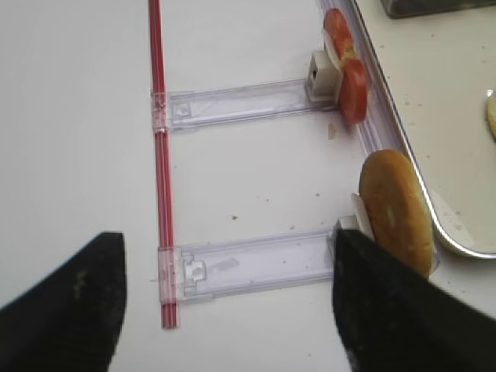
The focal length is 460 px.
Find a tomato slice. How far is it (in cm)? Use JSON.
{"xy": [353, 91], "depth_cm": 33.5}
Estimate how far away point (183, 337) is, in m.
0.307
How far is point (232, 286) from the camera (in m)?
0.321
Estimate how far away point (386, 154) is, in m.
0.276
